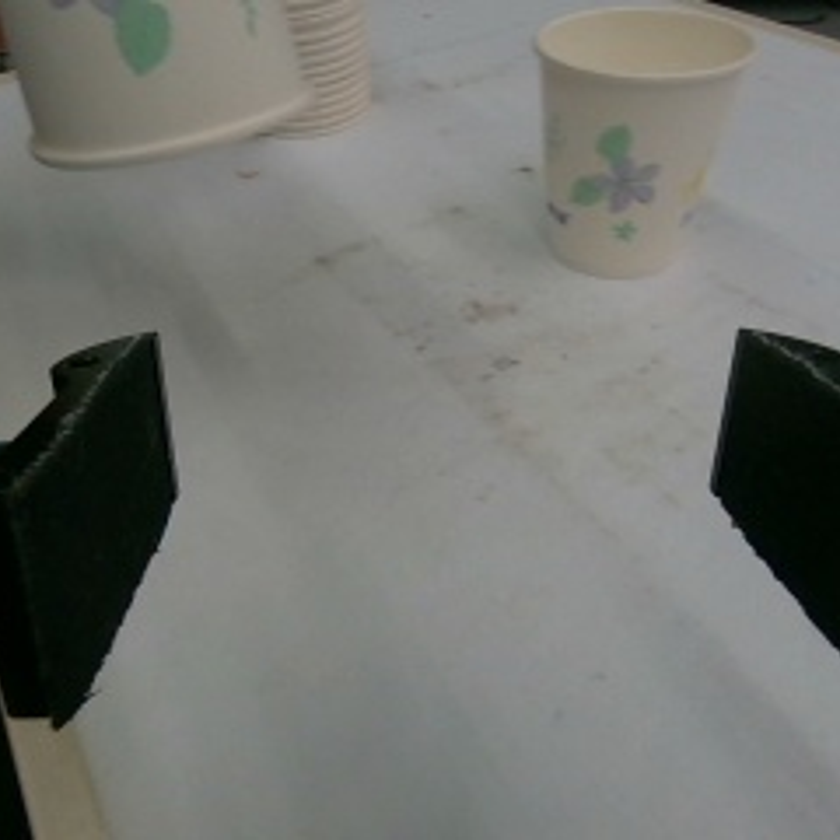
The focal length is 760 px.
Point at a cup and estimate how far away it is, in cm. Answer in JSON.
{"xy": [666, 89], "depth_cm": 23.9}
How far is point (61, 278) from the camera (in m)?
0.319
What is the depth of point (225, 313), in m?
0.294
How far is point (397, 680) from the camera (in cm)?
18.3
